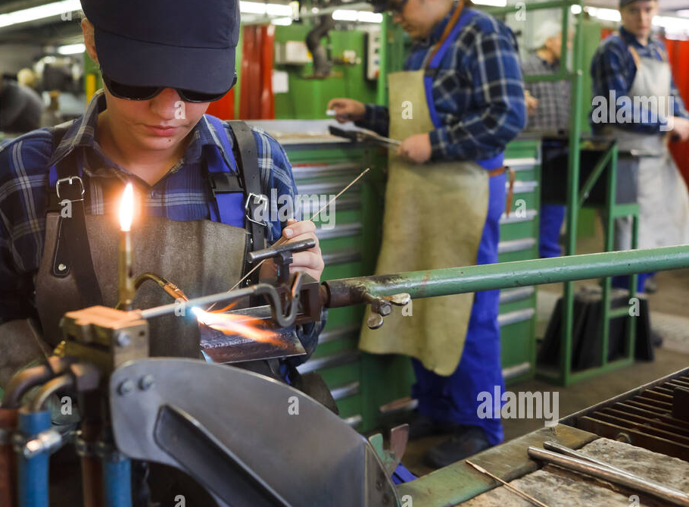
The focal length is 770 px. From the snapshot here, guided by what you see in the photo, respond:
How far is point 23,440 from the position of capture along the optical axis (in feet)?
2.05

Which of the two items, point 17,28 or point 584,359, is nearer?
point 584,359

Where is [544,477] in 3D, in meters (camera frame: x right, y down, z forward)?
(0.26, 0.29, 1.03)

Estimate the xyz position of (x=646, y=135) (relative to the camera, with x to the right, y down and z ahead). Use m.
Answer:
(1.66, -0.65, 4.37)

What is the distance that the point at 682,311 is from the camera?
17.4 feet

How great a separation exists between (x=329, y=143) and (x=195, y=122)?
1656mm

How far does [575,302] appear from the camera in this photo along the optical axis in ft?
12.9

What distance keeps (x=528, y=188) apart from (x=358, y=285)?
2692mm

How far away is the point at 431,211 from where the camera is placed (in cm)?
286

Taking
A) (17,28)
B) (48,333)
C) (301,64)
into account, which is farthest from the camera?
(17,28)

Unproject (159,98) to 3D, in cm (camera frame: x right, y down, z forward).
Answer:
(-25, -21, 104)

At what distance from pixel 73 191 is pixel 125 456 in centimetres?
57

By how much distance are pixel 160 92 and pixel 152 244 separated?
9.1 inches

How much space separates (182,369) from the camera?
690mm

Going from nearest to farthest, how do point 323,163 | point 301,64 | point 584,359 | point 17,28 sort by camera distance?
point 323,163, point 584,359, point 301,64, point 17,28

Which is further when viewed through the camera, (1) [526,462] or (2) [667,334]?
(2) [667,334]

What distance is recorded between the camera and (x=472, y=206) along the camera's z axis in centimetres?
280

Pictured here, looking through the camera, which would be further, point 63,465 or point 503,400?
point 503,400

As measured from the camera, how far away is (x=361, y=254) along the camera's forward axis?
3030 millimetres

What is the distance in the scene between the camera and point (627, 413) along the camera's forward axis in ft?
4.17

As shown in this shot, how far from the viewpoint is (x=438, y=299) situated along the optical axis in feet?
9.31

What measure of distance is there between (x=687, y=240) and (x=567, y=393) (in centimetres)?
167

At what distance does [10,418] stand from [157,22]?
542mm
